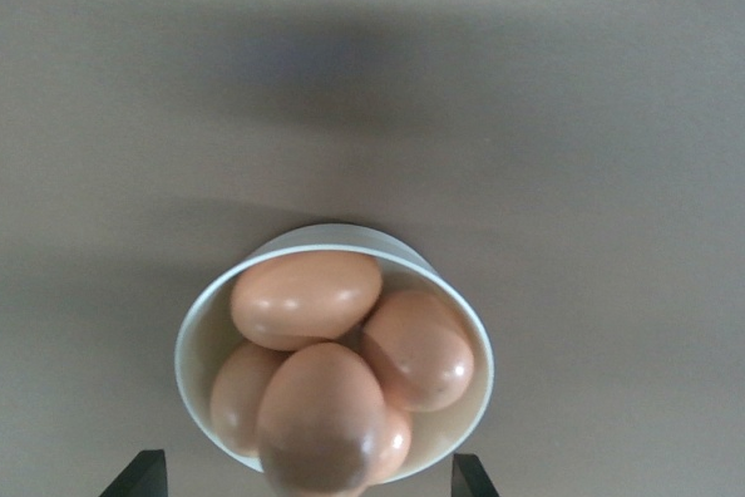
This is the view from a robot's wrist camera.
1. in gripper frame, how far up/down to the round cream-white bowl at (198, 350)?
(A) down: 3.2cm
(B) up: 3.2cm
B
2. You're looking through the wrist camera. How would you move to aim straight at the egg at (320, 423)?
right: 0.2cm, up: 1.4cm
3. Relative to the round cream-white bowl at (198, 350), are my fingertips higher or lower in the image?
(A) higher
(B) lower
B
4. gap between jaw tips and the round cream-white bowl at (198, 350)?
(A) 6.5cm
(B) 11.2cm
A
